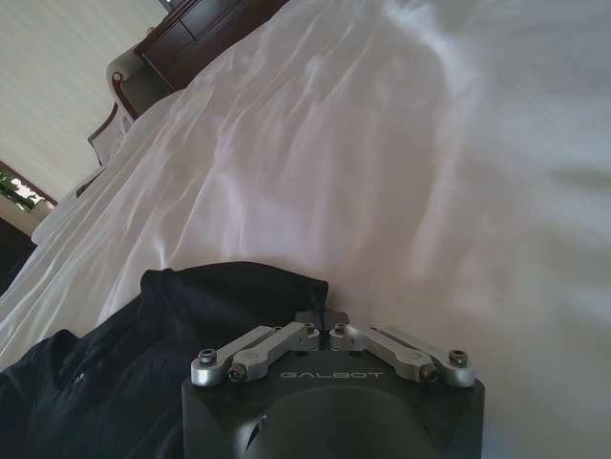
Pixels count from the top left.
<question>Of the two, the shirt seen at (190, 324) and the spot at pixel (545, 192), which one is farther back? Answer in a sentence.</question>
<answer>It would be the shirt seen at (190, 324).</answer>
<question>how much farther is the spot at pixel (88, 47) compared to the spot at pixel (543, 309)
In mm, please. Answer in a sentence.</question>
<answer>It's 2821 mm farther away.</answer>
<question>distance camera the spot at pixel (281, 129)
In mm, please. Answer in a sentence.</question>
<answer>Its depth is about 380 mm.</answer>
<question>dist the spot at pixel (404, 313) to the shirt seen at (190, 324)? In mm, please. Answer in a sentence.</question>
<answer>My estimate is 154 mm.</answer>
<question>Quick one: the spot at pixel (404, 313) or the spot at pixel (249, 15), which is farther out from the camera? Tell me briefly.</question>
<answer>The spot at pixel (249, 15), by depth.</answer>
